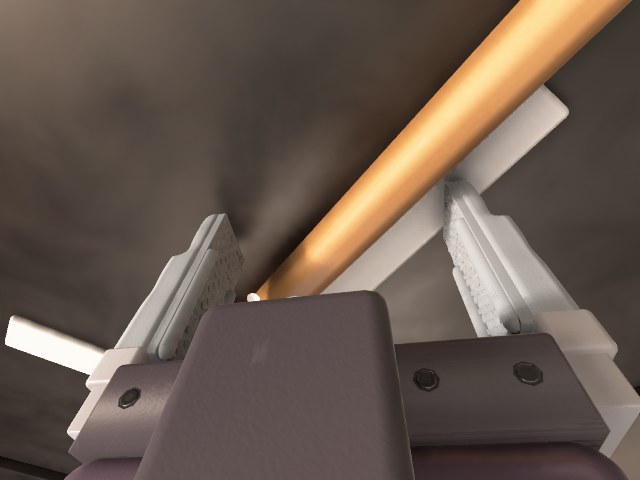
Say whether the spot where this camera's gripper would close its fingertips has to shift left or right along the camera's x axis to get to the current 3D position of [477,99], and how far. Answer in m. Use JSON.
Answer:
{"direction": "right", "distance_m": 0.041}

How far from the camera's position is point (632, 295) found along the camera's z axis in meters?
0.186

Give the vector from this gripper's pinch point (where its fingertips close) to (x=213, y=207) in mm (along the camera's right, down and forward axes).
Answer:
(-58, -8, 7)

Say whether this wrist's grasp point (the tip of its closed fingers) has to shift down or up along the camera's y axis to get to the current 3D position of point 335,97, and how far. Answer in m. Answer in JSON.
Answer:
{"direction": "up", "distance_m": 0.048}

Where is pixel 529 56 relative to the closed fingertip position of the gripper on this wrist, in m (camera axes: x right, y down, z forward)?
(0.052, -0.045, -0.060)

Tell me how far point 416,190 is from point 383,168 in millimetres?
14

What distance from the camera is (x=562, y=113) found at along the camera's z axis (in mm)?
129

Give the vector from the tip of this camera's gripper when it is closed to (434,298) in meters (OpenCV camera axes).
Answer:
(0.057, 0.040, 0.036)

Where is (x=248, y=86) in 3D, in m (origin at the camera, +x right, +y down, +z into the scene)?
(-0.027, -0.059, 0.133)

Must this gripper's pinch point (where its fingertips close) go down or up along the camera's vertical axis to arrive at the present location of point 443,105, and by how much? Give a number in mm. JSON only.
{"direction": "up", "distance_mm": 36}

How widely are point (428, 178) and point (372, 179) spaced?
2.0cm

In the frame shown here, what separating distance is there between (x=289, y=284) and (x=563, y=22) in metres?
0.126

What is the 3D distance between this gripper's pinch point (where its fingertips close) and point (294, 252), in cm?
2.3

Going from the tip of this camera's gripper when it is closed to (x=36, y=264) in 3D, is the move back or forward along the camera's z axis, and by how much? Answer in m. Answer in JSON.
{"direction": "forward", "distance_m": 0.034}

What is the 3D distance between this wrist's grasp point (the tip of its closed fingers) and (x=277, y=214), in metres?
0.029

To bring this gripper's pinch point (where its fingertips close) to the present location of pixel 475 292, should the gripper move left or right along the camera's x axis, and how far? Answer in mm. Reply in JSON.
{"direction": "right", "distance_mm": 45}

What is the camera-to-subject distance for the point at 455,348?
69 millimetres

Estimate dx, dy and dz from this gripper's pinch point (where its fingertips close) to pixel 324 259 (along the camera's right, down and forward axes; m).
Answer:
(-0.005, 0.015, -0.016)

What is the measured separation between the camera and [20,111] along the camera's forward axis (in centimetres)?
14.2

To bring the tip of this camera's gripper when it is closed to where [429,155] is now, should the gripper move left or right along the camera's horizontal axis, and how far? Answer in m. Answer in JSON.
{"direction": "right", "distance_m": 0.029}
